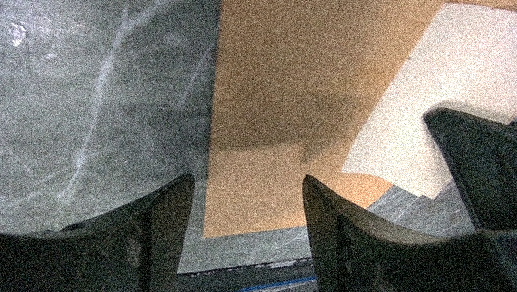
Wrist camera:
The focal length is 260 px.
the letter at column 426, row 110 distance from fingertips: 4.3 inches
